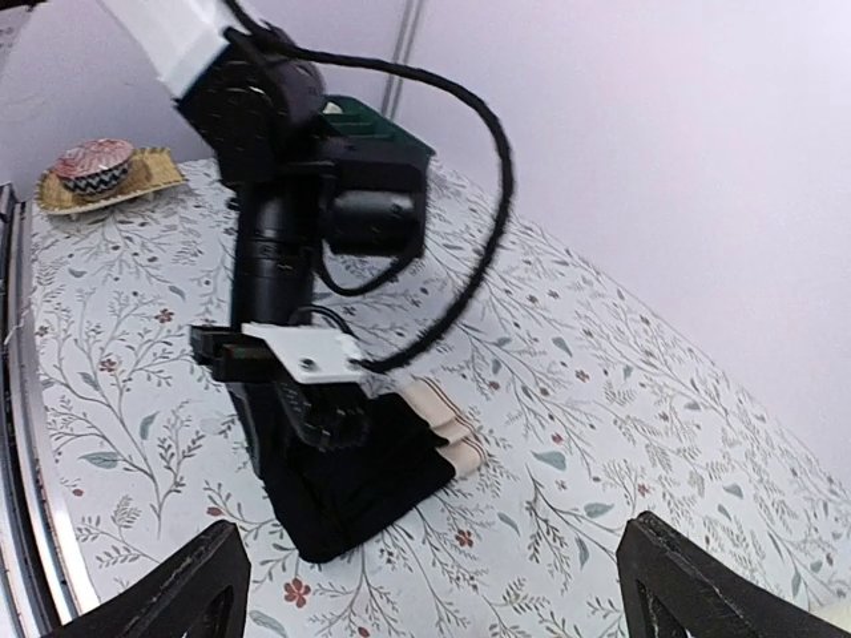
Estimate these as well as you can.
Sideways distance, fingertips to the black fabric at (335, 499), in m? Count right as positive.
-0.062
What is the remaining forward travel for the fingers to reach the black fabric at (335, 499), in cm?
14.2
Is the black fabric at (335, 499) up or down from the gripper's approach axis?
down
